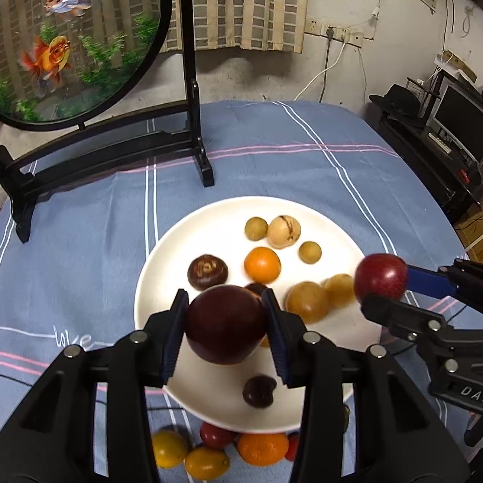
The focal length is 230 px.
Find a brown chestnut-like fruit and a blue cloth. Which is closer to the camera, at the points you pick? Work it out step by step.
Brown chestnut-like fruit: at (207, 272), depth ≈ 22.4 cm
Blue cloth: at (75, 260), depth ≈ 25.6 cm
Comparison: 22.4 < 25.6
Closer: brown chestnut-like fruit
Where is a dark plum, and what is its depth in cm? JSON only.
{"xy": [224, 324], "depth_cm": 9.0}
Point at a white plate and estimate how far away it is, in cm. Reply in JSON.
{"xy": [164, 268], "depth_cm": 23.2}
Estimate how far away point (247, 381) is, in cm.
17.1
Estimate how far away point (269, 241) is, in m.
0.255
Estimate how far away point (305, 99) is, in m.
0.892
